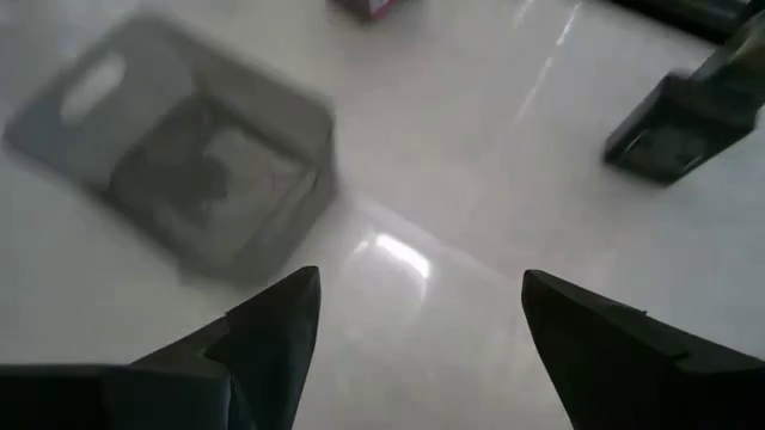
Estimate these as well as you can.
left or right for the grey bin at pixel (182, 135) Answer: left
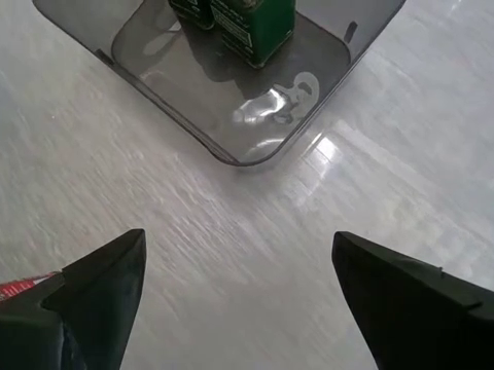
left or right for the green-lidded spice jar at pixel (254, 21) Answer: right
